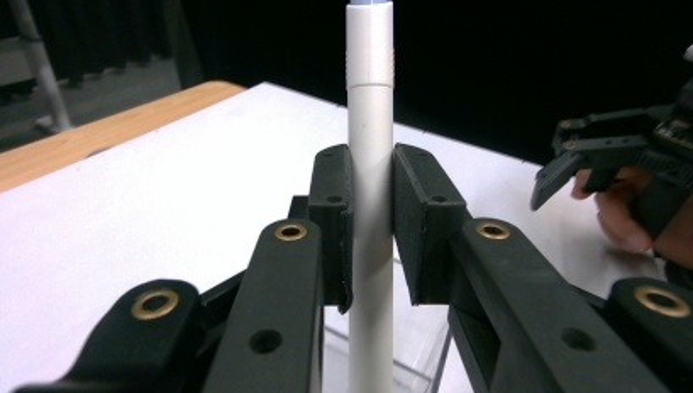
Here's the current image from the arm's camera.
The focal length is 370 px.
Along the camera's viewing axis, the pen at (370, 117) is 106mm out.
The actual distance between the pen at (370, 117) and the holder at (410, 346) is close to 174mm.
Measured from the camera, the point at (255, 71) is 1052mm away.
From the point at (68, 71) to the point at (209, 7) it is 1206mm.
